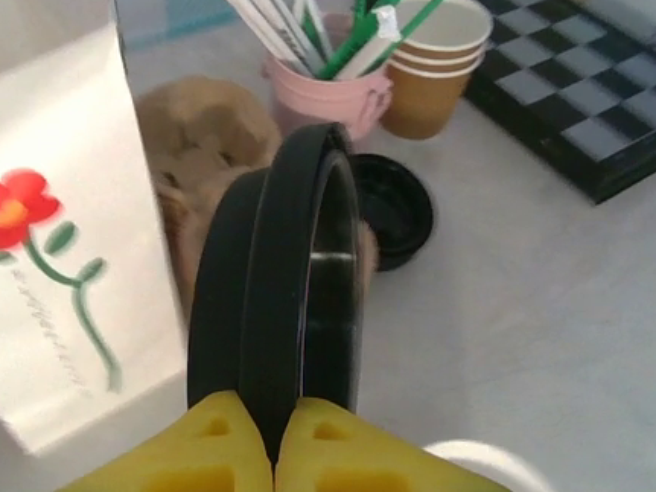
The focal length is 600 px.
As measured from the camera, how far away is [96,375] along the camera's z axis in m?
0.329

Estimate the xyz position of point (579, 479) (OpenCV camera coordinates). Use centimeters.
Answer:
(15.3, 14.2, 39.0)

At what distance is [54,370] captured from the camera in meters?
0.302

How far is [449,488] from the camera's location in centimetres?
6.8

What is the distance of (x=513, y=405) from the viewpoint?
1.361 feet

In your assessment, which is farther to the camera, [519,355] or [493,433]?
[519,355]

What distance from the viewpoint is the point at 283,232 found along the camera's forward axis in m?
0.095

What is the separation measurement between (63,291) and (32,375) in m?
0.060

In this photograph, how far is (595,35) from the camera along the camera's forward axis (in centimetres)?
62.7

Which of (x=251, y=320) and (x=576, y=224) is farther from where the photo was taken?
(x=576, y=224)

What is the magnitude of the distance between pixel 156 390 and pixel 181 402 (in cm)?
2.0

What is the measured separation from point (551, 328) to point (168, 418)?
0.914ft

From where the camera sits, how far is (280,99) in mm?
462

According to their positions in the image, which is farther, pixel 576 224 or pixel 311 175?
pixel 576 224

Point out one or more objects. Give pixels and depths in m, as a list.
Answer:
- round black plastic lid (254, 300): 0.091 m

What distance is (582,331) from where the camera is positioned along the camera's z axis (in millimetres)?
456

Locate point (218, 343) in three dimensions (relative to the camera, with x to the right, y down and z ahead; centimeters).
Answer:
(-1.9, 1.7, 10.3)

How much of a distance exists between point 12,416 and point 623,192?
1.672 ft
